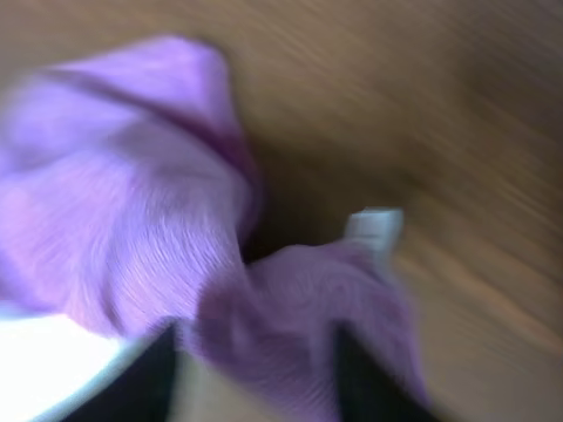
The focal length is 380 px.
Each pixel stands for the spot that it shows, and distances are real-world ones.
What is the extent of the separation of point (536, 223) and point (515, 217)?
0.02 m

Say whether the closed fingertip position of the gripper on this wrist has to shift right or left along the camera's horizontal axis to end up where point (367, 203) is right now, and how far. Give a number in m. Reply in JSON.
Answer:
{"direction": "right", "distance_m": 0.065}

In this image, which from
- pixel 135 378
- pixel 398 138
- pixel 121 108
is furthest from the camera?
pixel 398 138

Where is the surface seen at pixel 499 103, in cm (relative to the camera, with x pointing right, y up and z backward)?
(14.9, 7.4, -27.1)

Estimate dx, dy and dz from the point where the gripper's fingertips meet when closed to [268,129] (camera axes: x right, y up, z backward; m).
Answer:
(-0.002, 0.089, -0.161)

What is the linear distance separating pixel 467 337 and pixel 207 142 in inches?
8.91

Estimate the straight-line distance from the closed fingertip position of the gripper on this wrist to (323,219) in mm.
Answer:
174

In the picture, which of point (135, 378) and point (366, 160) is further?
point (366, 160)

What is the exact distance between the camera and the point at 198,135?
0.25m

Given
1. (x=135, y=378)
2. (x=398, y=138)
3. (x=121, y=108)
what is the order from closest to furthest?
(x=135, y=378), (x=121, y=108), (x=398, y=138)

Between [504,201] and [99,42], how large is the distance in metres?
0.30

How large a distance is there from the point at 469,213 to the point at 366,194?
0.242 feet

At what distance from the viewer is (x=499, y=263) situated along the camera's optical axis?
27.6cm

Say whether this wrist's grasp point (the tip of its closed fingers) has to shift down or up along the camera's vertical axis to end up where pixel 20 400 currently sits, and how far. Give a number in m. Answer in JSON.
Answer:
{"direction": "down", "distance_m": 0.096}

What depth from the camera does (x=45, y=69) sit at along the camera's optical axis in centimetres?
24.0

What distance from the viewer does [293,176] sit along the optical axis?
0.26 meters

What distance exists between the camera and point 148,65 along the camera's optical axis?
9.55 inches

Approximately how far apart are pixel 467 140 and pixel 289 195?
5.07 inches

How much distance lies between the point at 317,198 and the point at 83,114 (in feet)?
0.54

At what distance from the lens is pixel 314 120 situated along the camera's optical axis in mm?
259

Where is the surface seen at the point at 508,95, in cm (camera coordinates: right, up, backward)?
(15.6, 8.0, -27.1)

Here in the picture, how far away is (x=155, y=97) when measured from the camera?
0.812 feet

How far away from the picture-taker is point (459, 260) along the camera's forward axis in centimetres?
27.3

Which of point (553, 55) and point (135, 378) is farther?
point (553, 55)

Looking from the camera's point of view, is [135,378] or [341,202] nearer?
[135,378]

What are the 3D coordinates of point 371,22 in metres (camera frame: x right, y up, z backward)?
(0.060, 0.127, -0.260)

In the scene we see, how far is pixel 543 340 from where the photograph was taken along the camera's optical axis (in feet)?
0.92
